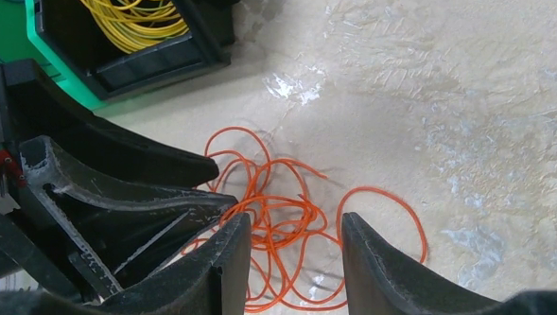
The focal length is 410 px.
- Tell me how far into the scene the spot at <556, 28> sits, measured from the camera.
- 20.3cm.
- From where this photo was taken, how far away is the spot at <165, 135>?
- Roughly 33.4cm from the viewpoint.
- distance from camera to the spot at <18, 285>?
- Maybe 39.2cm.
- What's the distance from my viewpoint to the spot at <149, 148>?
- The depth is 23.2cm.
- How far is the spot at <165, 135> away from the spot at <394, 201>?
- roughly 19.0cm
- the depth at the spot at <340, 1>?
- That's 26.5cm.
